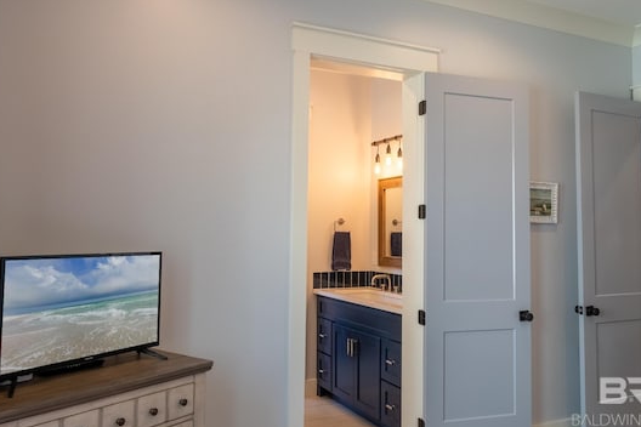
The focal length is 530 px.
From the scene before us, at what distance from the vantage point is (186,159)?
254 cm

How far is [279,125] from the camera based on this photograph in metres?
2.73

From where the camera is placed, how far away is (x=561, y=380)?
351 centimetres

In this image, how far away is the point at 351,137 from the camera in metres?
4.79

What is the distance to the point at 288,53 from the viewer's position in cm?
276

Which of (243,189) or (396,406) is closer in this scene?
(243,189)

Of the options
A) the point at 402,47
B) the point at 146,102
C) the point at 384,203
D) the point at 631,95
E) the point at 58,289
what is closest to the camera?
the point at 58,289

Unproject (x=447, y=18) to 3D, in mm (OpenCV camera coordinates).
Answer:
(786, -1206, 3215)

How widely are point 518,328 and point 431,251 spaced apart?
2.50ft

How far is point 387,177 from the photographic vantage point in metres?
4.53

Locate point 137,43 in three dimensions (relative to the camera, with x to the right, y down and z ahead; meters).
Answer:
(-0.85, -0.79, 2.45)

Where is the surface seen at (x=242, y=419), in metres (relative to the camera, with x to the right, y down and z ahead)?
(-0.38, 1.01, 2.62)

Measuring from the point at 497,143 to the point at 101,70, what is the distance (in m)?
2.21

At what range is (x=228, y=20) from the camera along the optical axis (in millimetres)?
2635

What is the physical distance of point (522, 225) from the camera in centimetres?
320

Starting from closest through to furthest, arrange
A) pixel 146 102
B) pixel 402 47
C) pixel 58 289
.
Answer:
1. pixel 58 289
2. pixel 146 102
3. pixel 402 47

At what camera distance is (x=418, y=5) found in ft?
10.3

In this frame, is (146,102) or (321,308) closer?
(146,102)

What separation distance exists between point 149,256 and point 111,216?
0.31 m

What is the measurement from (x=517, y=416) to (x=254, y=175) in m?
2.11

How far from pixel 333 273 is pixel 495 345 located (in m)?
1.83

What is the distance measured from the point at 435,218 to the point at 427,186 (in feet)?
0.63

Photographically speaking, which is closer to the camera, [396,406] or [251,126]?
[251,126]
